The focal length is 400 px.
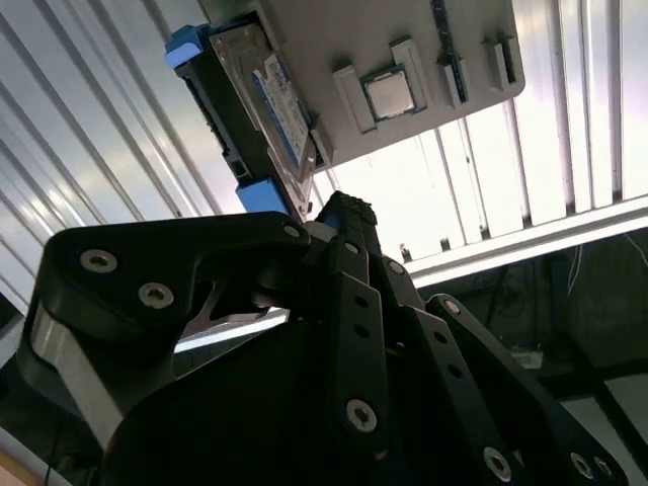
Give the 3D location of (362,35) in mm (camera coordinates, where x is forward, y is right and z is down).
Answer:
(301, 31, -155)

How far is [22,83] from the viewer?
340 mm

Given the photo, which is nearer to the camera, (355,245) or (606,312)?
(355,245)

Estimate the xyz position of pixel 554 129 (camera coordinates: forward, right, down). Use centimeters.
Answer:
(33.9, 19.8, -9.5)

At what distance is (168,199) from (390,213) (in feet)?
0.715

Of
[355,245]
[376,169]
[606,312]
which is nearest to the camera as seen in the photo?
[355,245]

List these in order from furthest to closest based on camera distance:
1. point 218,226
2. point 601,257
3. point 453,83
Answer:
point 601,257
point 453,83
point 218,226

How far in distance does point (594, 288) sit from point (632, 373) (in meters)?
0.451

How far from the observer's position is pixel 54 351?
7.3 cm

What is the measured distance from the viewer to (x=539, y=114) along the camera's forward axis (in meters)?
0.334

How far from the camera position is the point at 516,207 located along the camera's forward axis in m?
0.380

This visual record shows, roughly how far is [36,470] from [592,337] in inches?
69.89

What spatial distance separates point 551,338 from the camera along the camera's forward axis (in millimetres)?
1527

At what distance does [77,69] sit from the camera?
33.2cm

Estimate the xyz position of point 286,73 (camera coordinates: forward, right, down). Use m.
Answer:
(0.300, -0.027, -0.125)

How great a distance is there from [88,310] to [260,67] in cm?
20.3

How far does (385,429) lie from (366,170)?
1.052ft

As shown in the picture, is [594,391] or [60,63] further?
[594,391]

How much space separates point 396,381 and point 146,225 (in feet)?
0.209

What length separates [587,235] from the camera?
38.9 centimetres

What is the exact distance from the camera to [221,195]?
0.389m

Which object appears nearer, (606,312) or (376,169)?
(376,169)

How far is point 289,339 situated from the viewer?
0.083 metres
